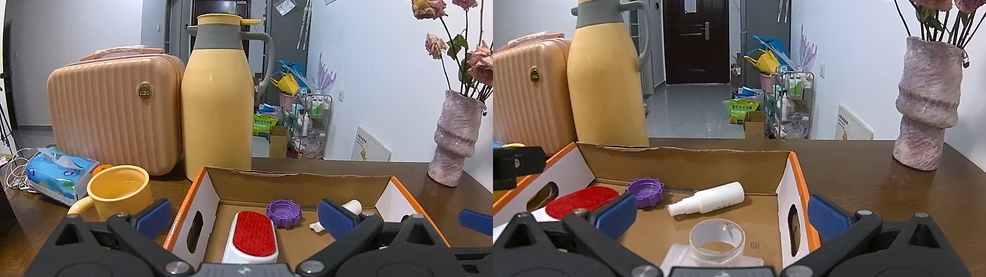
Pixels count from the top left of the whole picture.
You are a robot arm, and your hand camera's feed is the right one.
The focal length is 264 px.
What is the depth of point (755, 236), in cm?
28.5
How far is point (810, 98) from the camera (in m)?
1.89
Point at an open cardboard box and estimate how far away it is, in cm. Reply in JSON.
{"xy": [684, 161], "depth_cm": 35.3}
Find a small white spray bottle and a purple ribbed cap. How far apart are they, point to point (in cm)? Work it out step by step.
Small white spray bottle: pixel (707, 199), depth ≈ 31.3 cm
Purple ribbed cap: pixel (645, 190), depth ≈ 33.7 cm
Offset in the image plane ≈ 8.5 cm
Depth offset = 33.7 - 31.3 = 2.4 cm
Total distance = sqrt(offset in the image plane^2 + depth offset^2) = sqrt(8.5^2 + 2.4^2) = 8.8 cm
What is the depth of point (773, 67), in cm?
244.7
